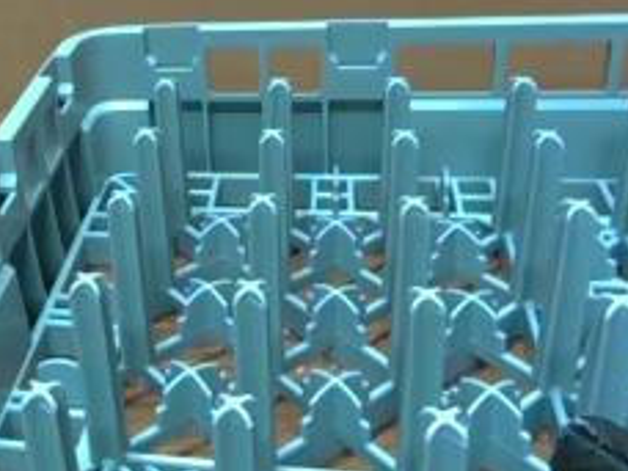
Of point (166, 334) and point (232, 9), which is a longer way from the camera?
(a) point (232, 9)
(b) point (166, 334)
a
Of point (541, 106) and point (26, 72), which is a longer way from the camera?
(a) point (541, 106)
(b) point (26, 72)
b
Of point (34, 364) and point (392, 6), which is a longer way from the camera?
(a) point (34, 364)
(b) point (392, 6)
b
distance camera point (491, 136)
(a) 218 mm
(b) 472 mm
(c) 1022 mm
b
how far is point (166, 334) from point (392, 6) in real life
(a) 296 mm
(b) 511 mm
a
